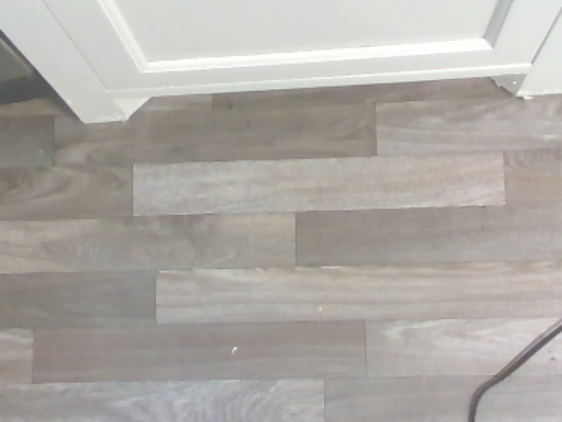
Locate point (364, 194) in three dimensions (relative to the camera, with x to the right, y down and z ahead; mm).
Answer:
(98, -19, 1087)

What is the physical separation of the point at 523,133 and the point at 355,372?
1.120 feet

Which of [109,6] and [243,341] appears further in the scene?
[243,341]

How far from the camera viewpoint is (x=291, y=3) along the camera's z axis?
0.863m

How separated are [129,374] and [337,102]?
1.336 feet

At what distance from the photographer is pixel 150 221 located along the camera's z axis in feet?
3.592

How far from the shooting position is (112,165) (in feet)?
3.644

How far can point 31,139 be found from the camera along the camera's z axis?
112.2 centimetres

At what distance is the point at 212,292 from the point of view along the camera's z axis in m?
1.075

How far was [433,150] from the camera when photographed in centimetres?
109.3

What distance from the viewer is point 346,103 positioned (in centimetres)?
110.9

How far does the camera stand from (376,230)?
1078 millimetres

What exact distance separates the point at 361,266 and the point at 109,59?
1.215 feet

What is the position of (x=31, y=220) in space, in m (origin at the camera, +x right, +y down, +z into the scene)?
(-0.302, 0.011, 1.103)

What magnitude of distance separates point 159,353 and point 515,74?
0.515m

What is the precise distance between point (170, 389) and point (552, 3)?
579 millimetres

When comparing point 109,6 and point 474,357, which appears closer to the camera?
point 109,6

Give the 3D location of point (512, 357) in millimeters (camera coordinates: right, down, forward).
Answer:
(261, 167, 1042)

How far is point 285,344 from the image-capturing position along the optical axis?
3.472ft

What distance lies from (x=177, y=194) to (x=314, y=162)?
0.550ft

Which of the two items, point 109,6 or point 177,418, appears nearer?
point 109,6
